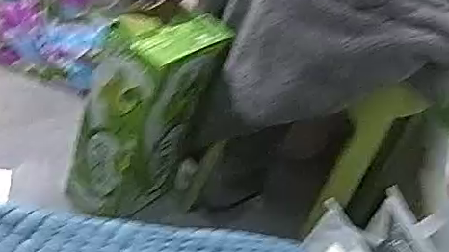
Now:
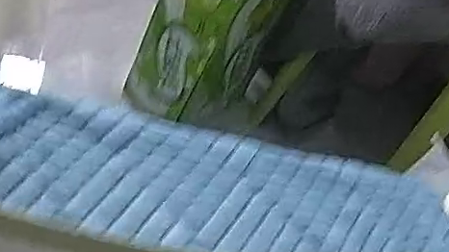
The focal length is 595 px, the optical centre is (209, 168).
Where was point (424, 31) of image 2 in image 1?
[308, 109]
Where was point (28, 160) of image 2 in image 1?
out of view
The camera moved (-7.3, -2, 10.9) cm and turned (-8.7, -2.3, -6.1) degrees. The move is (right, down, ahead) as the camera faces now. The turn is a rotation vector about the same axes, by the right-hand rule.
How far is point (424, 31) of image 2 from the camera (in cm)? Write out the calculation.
In image 1: (308, 109)
Lens distortion: too large to triangulate
Estimated depth ≈ 64.8 cm
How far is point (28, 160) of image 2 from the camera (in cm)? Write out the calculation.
In image 1: out of view, so can't triangulate
Estimated depth ≈ 33.0 cm
